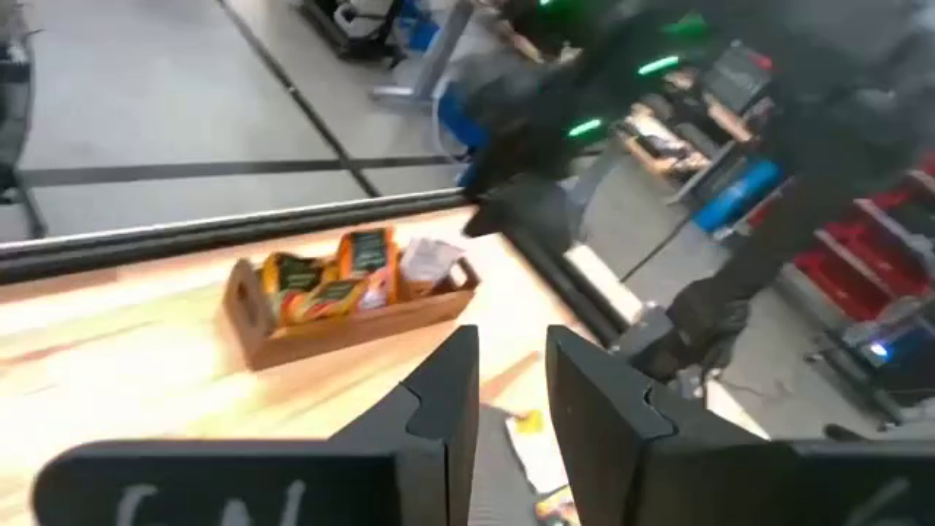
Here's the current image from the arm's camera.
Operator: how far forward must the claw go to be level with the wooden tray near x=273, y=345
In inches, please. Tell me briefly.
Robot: 9.6 inches in the pointing direction.
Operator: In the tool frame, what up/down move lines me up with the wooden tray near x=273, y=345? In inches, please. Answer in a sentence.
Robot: It's 5.4 inches down in the gripper's frame.
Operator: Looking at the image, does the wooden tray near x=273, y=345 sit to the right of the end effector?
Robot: no
